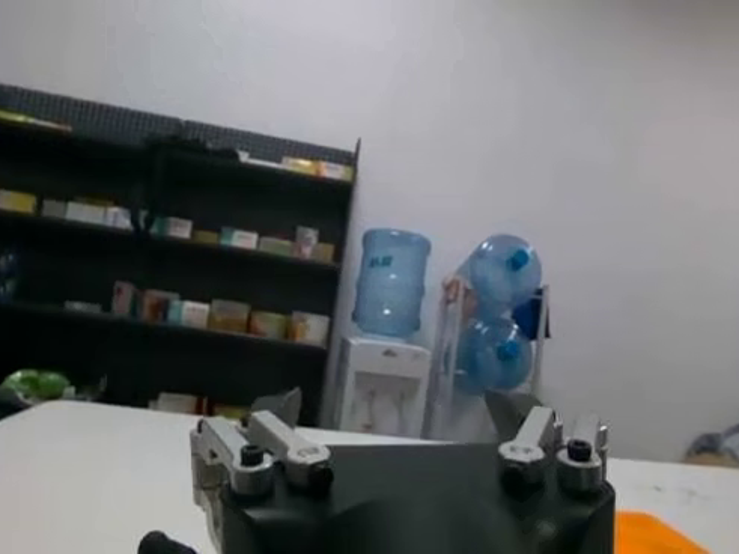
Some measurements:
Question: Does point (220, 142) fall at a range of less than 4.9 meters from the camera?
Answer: Yes

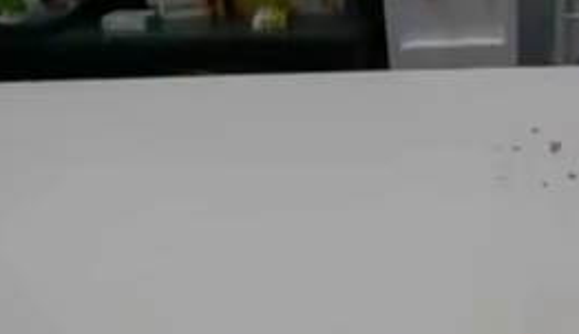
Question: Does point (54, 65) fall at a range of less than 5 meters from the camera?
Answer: Yes

